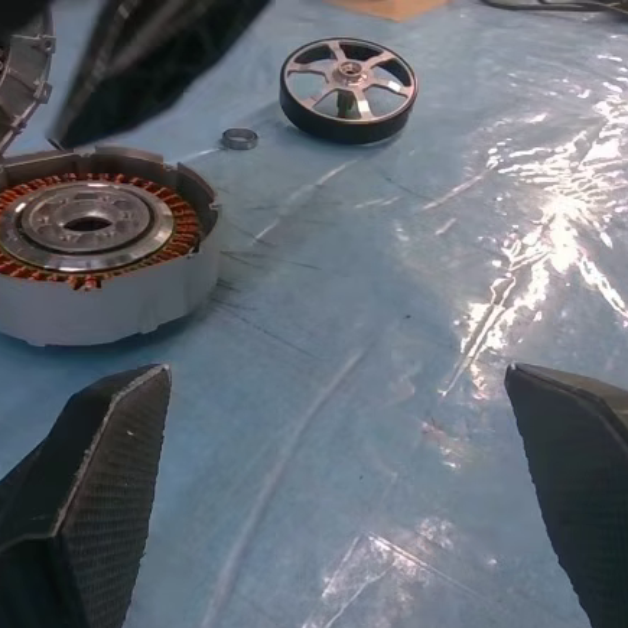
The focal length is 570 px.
Operator: Give me the width of the spoked rotor, please. [centimeters]
Robot: 8.1 cm
Operator: distance camera the tiny washer
[centimeters]
Robot: 31.8 cm
